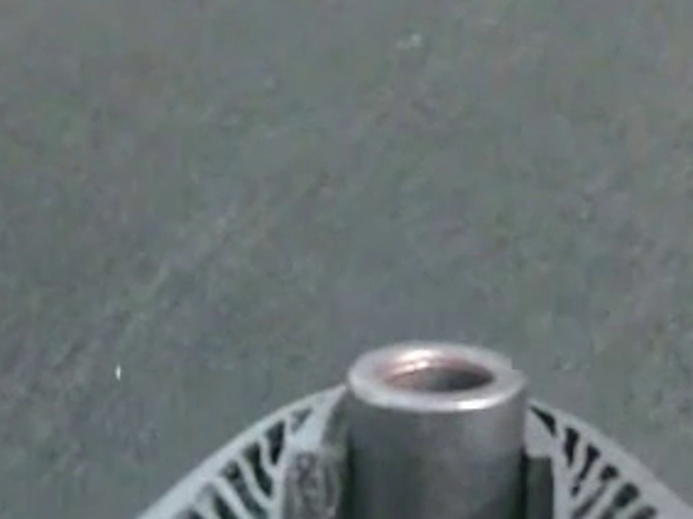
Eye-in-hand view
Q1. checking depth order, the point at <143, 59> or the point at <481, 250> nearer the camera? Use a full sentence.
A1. Weighing the point at <143, 59> against the point at <481, 250> for camera distance, the nearer is the point at <481, 250>.

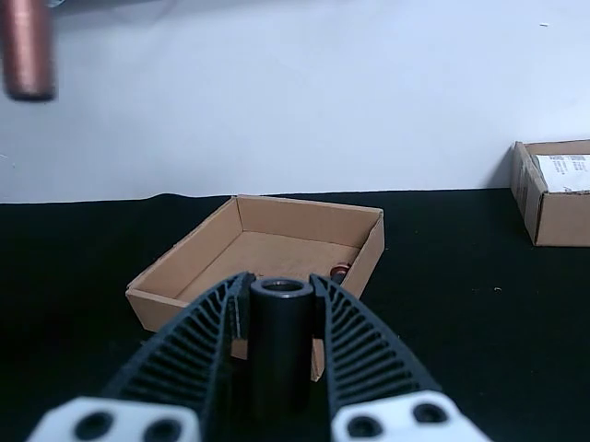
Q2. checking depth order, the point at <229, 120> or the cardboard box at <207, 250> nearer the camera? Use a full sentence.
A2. Weighing the point at <229, 120> against the cardboard box at <207, 250> for camera distance, the nearer is the cardboard box at <207, 250>.

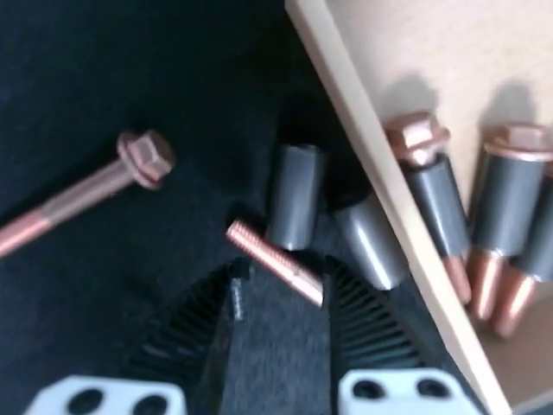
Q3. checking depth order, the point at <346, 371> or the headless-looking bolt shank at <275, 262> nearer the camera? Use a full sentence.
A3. Weighing the point at <346, 371> against the headless-looking bolt shank at <275, 262> for camera distance, the nearer is the point at <346, 371>.

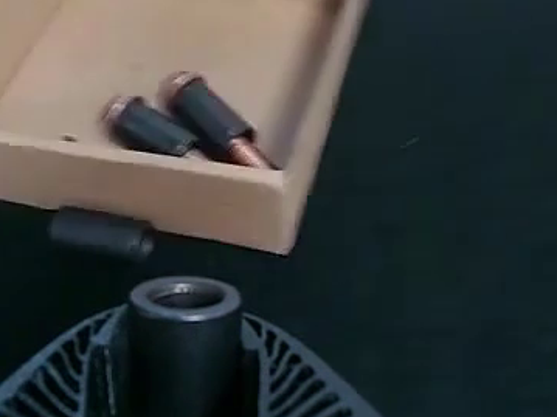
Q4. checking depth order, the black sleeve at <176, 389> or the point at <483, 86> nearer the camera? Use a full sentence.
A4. Weighing the black sleeve at <176, 389> against the point at <483, 86> for camera distance, the nearer is the black sleeve at <176, 389>.

